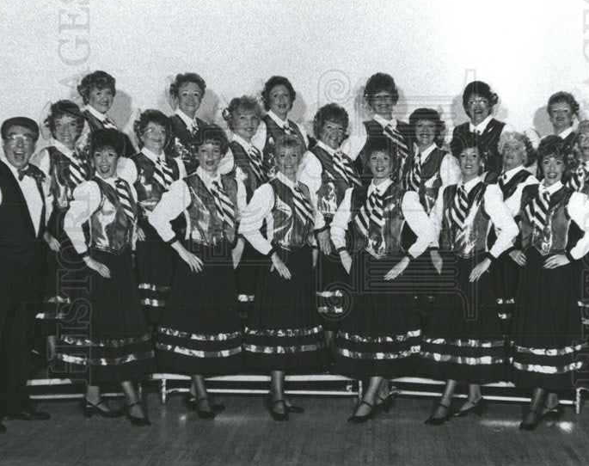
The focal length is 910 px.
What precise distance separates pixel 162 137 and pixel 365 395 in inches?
72.0

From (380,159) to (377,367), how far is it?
1.13 m

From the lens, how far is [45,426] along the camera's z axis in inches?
194

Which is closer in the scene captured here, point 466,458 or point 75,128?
point 466,458

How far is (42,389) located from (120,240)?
1.00 metres

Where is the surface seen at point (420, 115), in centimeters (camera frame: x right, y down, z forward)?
(71, -66, 507)

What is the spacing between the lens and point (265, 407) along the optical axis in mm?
5230

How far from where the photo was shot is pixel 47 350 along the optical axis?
5.24 metres

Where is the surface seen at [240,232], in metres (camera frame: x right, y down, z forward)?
(-0.30, 0.00, 5.08)

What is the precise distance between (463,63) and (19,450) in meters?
3.12

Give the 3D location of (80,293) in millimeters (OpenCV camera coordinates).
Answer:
(-1161, 328, 5039)

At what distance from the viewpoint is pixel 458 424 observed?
490 centimetres

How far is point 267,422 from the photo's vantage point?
4.98m

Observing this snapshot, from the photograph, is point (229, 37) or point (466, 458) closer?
point (466, 458)

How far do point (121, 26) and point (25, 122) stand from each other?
76 cm

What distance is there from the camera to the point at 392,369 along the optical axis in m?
4.95

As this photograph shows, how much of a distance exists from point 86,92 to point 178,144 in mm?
595

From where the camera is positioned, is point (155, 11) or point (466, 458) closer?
point (466, 458)

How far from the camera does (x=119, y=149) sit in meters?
5.04

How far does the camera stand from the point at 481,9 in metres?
5.05

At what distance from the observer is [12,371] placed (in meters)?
5.06
